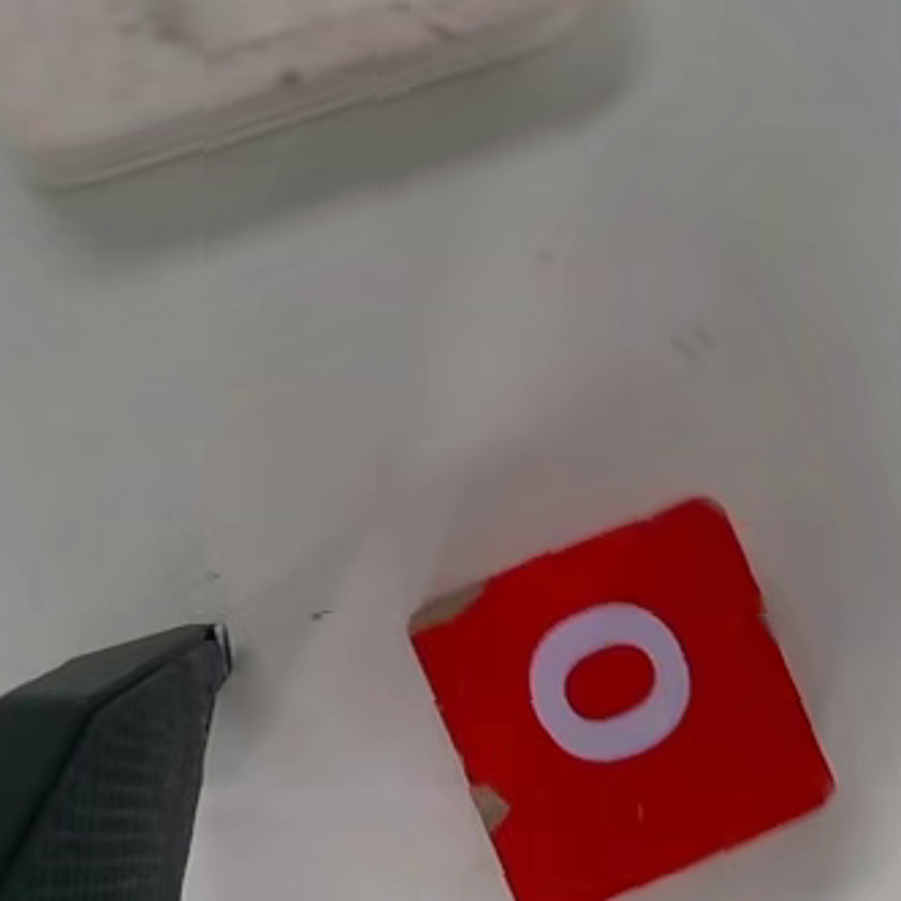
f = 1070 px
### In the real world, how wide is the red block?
3.2 centimetres

